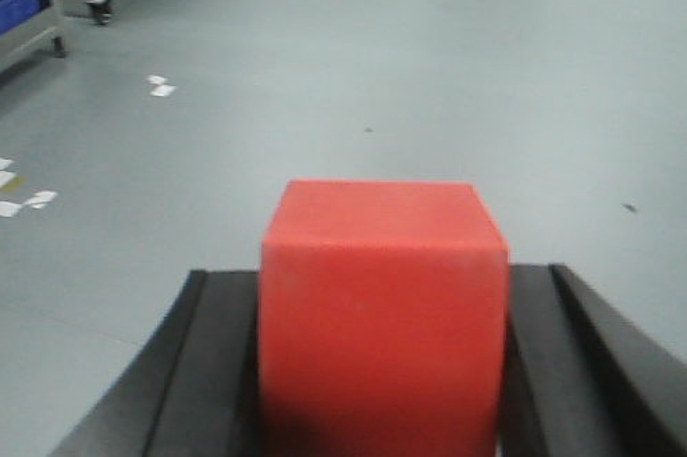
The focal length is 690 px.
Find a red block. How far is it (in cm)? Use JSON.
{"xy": [385, 272], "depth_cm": 9.7}
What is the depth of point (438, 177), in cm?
174.6
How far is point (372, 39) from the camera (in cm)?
242.7
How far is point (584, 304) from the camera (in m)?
0.105
